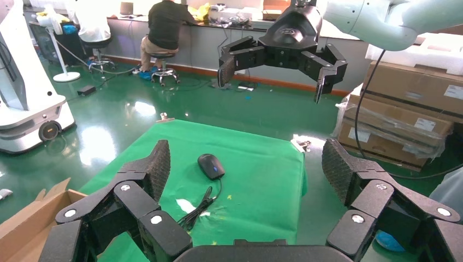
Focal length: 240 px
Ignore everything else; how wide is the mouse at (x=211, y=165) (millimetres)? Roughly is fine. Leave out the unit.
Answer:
63
